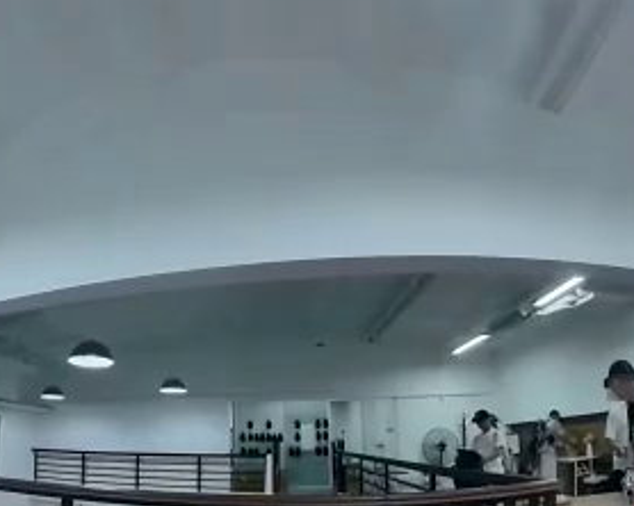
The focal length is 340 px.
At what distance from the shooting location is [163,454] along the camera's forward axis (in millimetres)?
5689

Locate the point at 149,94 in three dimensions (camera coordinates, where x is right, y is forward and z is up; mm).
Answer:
(-1129, 2435, 1254)

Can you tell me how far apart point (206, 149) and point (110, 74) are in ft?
4.035

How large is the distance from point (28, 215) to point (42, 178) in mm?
324

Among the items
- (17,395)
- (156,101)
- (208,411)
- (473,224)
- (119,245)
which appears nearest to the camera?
(119,245)

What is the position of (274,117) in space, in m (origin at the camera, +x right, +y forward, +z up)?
(-0.240, 2.395, 0.902)

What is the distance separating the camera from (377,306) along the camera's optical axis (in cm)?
614.4

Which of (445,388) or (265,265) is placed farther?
(445,388)

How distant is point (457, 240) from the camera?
2.007 meters

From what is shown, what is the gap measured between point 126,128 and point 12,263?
1.247 meters

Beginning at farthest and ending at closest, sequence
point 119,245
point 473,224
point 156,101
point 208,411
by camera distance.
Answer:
point 208,411 → point 156,101 → point 473,224 → point 119,245

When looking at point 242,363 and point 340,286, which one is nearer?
point 340,286

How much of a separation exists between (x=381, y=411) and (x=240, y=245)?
5.660 metres

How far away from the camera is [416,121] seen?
249.3cm

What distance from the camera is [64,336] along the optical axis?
521.5 centimetres

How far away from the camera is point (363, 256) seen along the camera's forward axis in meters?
1.886

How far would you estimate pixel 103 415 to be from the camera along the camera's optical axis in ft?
19.181

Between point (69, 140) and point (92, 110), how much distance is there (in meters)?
0.302

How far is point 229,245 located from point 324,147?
903 millimetres

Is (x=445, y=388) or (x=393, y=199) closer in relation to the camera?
(x=393, y=199)

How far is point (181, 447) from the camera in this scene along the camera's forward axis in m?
5.820

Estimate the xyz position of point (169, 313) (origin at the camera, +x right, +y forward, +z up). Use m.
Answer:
(-2.365, 5.279, -0.909)

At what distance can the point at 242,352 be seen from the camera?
6.657 m
